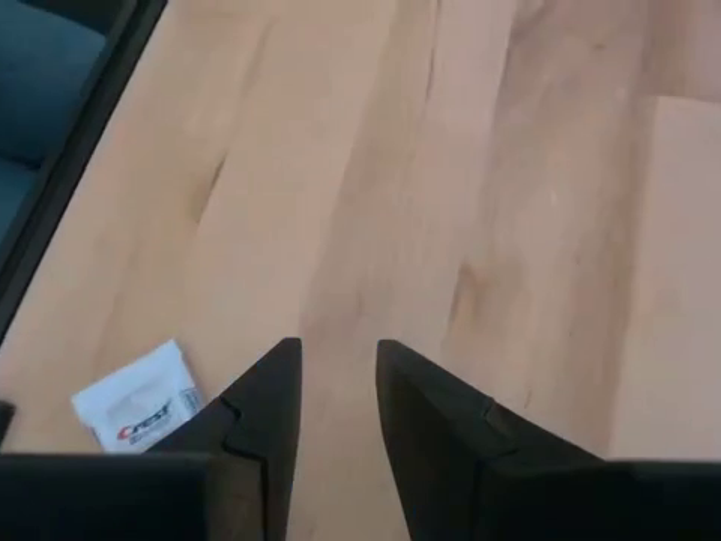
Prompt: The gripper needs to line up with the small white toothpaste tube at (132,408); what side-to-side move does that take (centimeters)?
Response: left by 6.4 centimeters

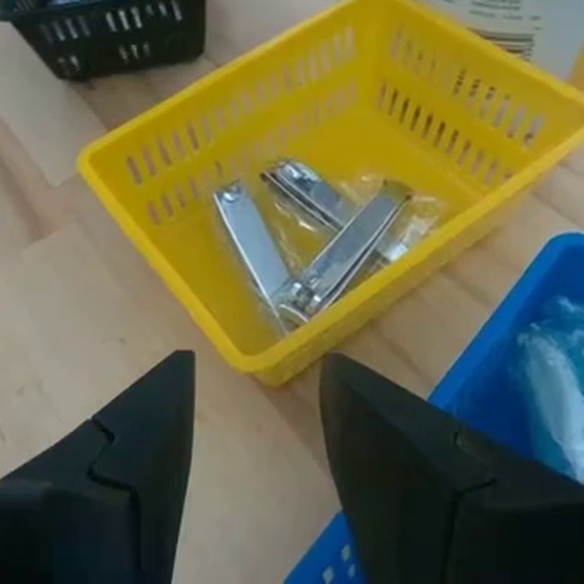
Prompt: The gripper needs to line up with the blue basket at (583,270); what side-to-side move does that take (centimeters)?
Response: right by 9.6 centimeters

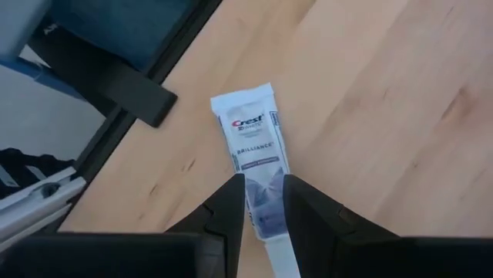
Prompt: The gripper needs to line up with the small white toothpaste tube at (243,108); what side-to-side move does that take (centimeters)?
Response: left by 1.1 centimeters

